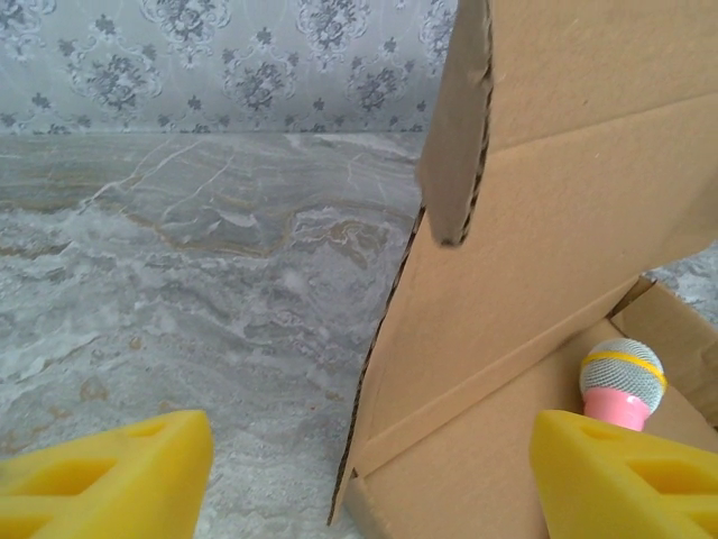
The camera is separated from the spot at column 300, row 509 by 9 in.
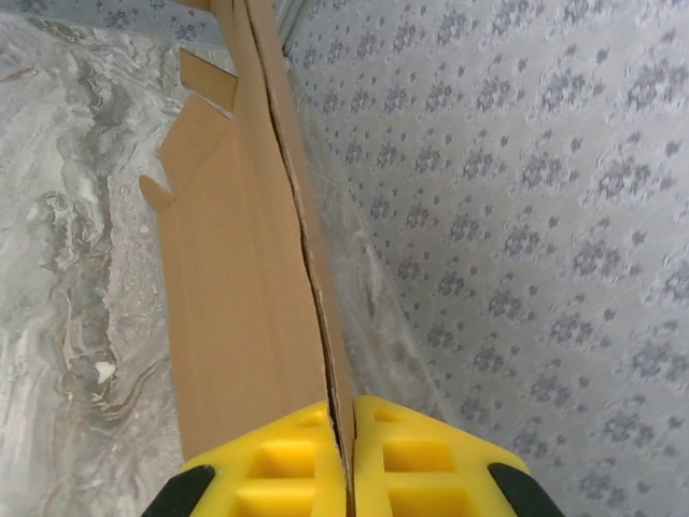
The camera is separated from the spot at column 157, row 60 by 26 in.
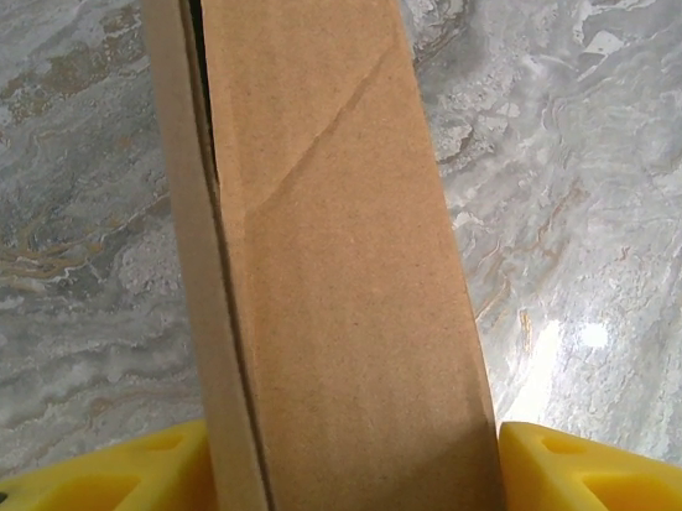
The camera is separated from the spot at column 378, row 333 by 3 in.
